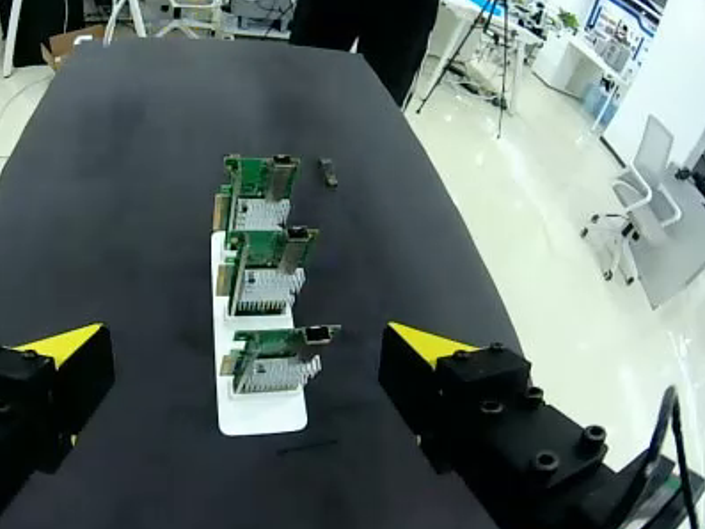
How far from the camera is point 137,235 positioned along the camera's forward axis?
0.37 metres

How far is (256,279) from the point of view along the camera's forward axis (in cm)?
29.3

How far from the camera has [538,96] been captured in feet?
11.34

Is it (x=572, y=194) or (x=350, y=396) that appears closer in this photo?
(x=350, y=396)

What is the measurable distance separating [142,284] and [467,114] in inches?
106.44

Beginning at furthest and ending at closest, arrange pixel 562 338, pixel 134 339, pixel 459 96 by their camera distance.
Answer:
pixel 459 96
pixel 562 338
pixel 134 339

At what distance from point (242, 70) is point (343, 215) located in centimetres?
37.9

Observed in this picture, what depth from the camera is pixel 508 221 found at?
6.433ft

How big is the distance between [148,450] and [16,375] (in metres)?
0.27

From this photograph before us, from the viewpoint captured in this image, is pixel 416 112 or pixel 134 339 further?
pixel 416 112

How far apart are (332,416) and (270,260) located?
169mm

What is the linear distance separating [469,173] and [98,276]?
81.84 inches

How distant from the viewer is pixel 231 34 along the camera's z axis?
2.18 m

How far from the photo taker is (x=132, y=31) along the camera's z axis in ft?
6.34

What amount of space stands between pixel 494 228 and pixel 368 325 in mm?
1666

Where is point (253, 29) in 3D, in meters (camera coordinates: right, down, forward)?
(-0.642, -1.667, 2.222)

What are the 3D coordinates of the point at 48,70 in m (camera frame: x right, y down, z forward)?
(-1.804, -1.148, 1.489)

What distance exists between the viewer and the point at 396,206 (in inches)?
20.61

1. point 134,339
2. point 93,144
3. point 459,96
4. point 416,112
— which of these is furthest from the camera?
point 459,96

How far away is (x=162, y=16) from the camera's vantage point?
6.136 feet

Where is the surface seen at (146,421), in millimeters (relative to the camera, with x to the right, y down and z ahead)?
(-169, 148, 277)

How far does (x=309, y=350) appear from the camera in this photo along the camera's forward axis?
23.4cm

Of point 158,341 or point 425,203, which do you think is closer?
point 158,341
